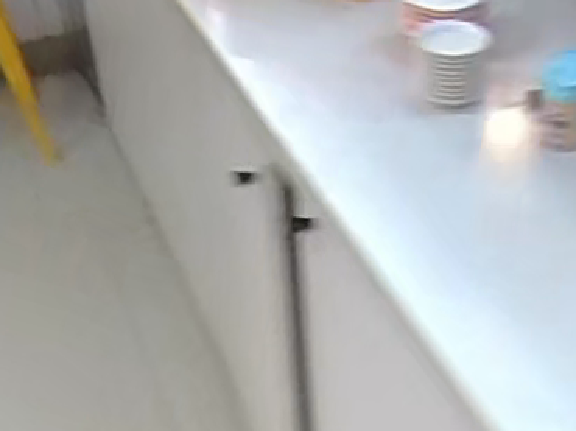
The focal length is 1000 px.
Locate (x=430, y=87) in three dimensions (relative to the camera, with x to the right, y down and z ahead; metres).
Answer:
(0.146, -0.131, 1.013)

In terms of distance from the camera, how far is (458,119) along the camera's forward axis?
1012mm

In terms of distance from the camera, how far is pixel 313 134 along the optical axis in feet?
3.309

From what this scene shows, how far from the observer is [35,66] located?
111.67 inches

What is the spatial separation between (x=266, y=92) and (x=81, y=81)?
5.306ft

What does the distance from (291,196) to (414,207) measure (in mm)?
128

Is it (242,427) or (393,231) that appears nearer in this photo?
(393,231)

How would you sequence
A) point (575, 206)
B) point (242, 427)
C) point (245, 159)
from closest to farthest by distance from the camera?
point (575, 206)
point (245, 159)
point (242, 427)

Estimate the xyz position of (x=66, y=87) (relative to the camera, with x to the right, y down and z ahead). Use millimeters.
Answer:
(-568, -328, 2590)

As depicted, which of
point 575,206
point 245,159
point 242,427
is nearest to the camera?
point 575,206

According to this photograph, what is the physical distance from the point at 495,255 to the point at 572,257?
0.073 meters

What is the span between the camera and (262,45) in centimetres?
123.9

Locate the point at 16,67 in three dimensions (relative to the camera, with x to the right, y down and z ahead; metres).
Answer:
(-0.642, -0.351, 2.397)

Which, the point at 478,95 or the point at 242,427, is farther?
the point at 242,427

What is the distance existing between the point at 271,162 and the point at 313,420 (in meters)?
0.558

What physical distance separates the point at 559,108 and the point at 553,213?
0.103 m

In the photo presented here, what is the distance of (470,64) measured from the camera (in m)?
1.003

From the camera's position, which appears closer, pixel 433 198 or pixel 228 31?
pixel 433 198

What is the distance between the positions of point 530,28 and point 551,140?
0.937ft

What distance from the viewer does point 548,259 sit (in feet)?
3.151

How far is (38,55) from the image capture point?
2770 millimetres

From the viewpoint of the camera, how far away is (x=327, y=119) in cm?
101.2

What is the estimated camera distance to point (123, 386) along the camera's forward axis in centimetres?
209.0
